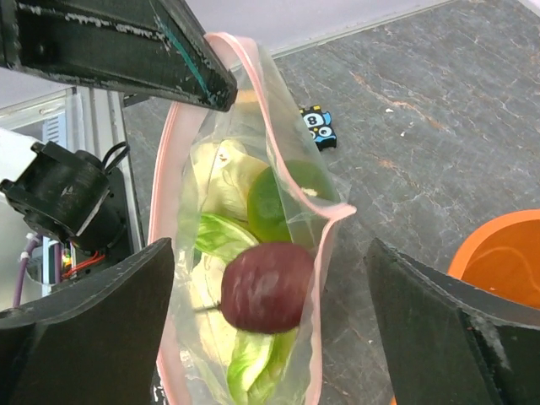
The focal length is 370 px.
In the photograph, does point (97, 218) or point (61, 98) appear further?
point (61, 98)

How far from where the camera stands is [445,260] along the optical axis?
1.342ft

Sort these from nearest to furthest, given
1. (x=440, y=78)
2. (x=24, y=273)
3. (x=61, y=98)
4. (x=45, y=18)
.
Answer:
(x=45, y=18), (x=24, y=273), (x=440, y=78), (x=61, y=98)

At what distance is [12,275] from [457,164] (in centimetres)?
58.7

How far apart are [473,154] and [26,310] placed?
1.696 feet

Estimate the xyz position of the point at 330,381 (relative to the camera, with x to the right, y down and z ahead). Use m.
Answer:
(0.060, 0.179, 0.361)

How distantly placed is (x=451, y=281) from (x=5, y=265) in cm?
54.1

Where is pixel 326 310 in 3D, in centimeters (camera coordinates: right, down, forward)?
(6.1, 11.8, 39.7)

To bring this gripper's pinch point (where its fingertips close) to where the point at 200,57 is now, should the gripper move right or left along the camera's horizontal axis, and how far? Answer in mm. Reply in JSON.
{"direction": "left", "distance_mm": 27}

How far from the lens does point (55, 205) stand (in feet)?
1.137

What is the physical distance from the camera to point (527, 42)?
56.7cm

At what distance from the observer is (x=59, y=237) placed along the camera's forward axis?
14.74 inches

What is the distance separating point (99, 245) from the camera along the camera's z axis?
17.33 inches

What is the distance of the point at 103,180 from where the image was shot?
1.259 ft

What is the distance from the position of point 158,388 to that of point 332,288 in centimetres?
21.1

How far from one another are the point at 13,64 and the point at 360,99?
48.1 cm

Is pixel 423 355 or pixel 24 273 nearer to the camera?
pixel 423 355

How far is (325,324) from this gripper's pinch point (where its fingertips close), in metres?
0.272

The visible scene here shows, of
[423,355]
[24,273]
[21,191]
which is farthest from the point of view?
[24,273]

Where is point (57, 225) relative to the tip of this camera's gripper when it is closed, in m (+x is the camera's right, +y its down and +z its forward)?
(-0.210, 0.006, 0.213)

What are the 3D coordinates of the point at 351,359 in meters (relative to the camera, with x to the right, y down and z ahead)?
(0.083, 0.160, 0.369)

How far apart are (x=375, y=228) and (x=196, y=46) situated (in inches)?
13.74

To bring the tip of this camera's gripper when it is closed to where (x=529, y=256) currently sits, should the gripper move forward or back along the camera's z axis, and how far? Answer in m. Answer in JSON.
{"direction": "forward", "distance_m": 0.123}

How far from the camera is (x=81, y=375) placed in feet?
0.253

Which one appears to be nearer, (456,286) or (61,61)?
(456,286)

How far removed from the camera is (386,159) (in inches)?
19.13

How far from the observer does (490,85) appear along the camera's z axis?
531mm
